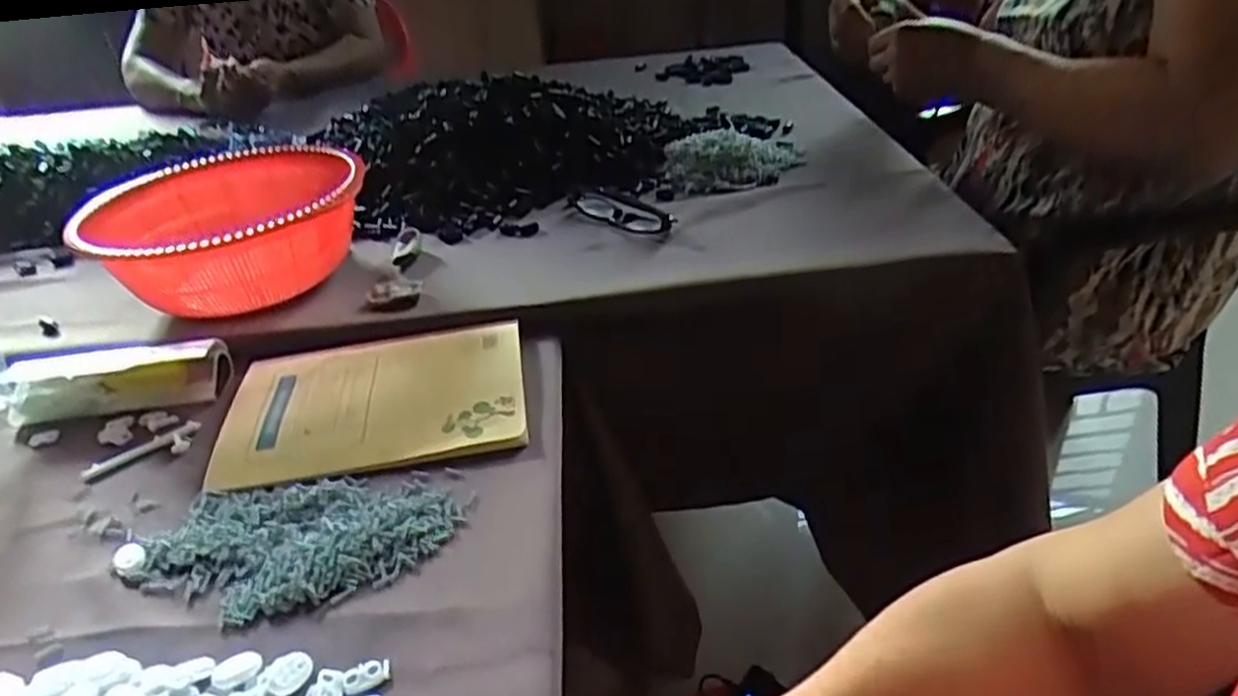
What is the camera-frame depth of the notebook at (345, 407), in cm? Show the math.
Edge pixels: (219, 431), (523, 382)
Physical span across the line of sight: about 21.9 cm
Apparent span = sqrt((523 - 219)^2 + (431 - 382)^2) = 308 px
Focal length: about 780 px
Depth = focal length * physical span / apparent span = 780 * 21.9 / 308 = 55.5 cm
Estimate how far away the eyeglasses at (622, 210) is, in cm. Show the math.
Edge pixels: (572, 195), (671, 230)
Physical span across the line of sight: about 9.8 cm
Apparent span = sqrt((671 - 572)^2 + (230 - 195)^2) = 105 px
Depth = focal length * physical span / apparent span = 780 * 9.8 / 105 = 72.8 cm
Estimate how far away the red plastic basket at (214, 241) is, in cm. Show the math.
Edge pixels: (63, 238), (364, 177)
Physical span across the line of sight: about 27.3 cm
Apparent span = sqrt((364 - 63)^2 + (238 - 177)^2) = 307 px
Depth = focal length * physical span / apparent span = 780 * 27.3 / 307 = 69.4 cm
